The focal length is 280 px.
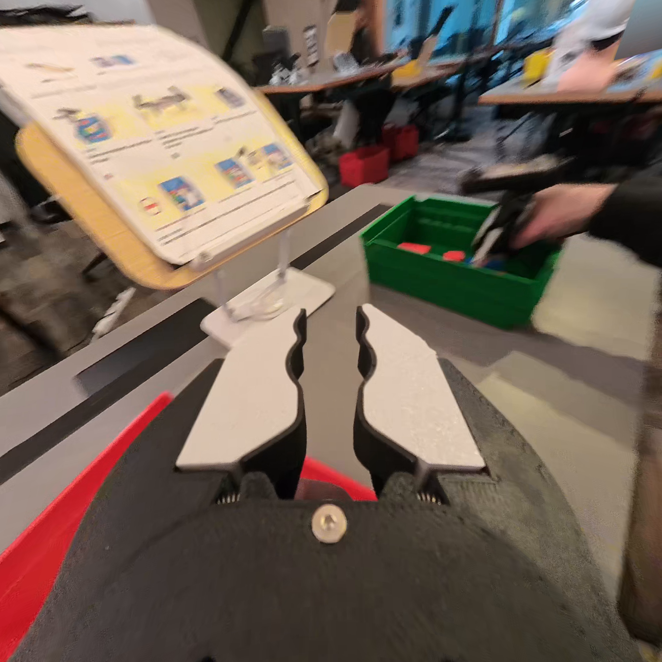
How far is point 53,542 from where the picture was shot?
234mm

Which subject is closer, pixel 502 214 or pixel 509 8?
pixel 502 214

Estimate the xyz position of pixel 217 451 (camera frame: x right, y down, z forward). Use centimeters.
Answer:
(-2.6, 2.8, 6.5)

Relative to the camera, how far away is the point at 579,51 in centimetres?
128.5

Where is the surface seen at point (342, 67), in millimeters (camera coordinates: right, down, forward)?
(95, -2168, 2284)

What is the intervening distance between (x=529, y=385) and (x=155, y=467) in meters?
0.43

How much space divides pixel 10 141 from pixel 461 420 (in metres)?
2.49

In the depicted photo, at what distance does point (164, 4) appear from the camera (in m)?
4.60

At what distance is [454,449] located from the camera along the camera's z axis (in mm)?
65

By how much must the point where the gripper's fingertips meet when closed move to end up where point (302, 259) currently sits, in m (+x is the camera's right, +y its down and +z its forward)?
(-0.067, -0.158, 0.511)

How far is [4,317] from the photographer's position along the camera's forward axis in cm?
139.6

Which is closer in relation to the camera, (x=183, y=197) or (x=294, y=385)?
(x=294, y=385)

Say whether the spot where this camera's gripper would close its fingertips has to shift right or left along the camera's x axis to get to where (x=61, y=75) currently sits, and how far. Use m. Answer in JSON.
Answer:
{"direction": "left", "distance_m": 0.334}

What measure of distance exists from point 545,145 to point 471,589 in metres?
2.02

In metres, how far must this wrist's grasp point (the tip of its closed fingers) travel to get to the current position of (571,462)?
0.34

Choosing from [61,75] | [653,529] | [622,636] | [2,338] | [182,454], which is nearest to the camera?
[622,636]

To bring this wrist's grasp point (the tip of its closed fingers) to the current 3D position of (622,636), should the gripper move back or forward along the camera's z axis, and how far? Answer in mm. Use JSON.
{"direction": "back", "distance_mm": 102}

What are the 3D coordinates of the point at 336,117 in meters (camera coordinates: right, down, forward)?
(0.093, -3.703, 4.814)

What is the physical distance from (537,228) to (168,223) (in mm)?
509

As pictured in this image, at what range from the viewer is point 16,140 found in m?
1.52

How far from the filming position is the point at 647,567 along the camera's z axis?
0.902 ft

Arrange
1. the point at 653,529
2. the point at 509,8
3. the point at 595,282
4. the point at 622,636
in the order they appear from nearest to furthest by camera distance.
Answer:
the point at 622,636
the point at 653,529
the point at 595,282
the point at 509,8

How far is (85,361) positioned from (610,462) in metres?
0.77

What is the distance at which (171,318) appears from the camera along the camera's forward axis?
1.815 feet

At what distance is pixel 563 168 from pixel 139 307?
6.835ft

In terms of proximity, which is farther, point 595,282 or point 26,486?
point 595,282

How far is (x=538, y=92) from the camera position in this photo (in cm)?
129.8
